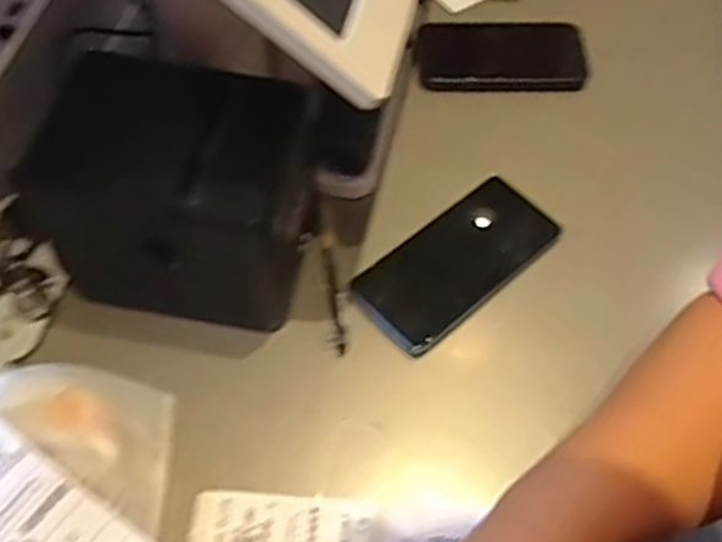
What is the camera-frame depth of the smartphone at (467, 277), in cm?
56.2
